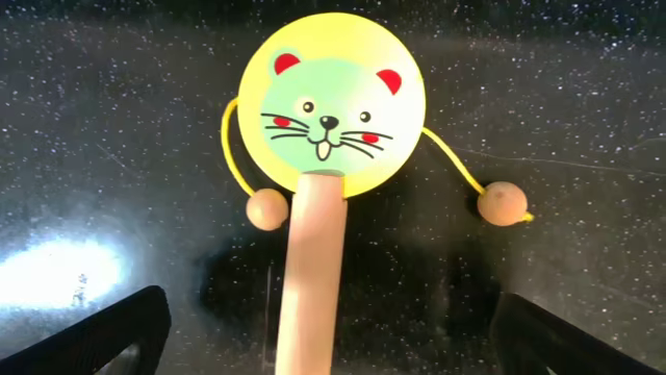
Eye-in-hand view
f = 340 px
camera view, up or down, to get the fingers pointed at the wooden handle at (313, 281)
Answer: up
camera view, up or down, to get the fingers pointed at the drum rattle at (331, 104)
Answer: up
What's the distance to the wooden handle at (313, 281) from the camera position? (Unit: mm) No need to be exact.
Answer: around 82 millimetres
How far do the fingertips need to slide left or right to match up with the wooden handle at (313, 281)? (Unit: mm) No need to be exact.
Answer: 4 millimetres to the left
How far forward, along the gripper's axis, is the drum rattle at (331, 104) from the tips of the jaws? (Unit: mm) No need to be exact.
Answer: around 7 millimetres
